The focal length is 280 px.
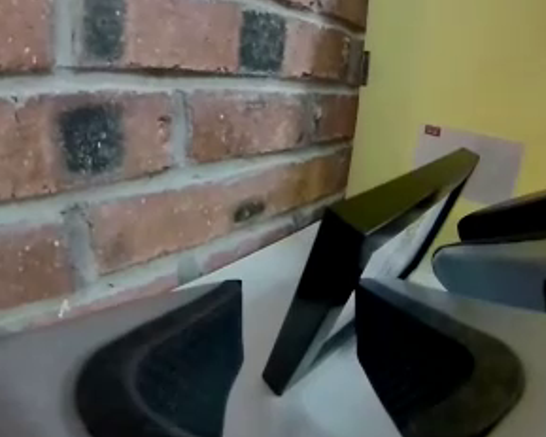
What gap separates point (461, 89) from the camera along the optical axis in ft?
0.590

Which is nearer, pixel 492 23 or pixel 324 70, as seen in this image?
pixel 492 23

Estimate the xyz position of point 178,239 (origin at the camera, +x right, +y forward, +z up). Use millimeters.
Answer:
(-63, 193, -15)

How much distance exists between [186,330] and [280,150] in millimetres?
176

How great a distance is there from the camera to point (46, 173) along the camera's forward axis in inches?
4.71

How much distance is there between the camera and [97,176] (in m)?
0.138

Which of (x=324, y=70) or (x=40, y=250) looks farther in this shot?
(x=324, y=70)

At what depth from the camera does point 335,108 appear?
252 millimetres

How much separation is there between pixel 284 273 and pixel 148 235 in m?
0.105

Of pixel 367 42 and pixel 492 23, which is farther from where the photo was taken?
pixel 367 42

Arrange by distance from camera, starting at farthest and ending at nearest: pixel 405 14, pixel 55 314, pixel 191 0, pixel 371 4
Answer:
pixel 371 4, pixel 405 14, pixel 55 314, pixel 191 0

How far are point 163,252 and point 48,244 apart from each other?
0.232 ft

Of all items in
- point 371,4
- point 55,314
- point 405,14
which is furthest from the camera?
point 371,4

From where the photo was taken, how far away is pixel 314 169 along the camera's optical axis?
26.7 centimetres

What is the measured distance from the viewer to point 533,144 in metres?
0.154

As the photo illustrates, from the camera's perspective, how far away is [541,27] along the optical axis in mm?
119

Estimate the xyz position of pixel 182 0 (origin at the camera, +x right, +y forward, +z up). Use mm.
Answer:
(-53, 123, 114)

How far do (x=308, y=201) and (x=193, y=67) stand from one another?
173 millimetres

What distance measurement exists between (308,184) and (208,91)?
140 mm

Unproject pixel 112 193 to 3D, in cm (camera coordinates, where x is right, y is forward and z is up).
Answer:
(-8.8, 14.8, 1.0)

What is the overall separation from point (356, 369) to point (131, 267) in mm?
145

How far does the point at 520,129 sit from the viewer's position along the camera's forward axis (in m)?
0.158

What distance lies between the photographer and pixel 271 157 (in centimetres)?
22.1
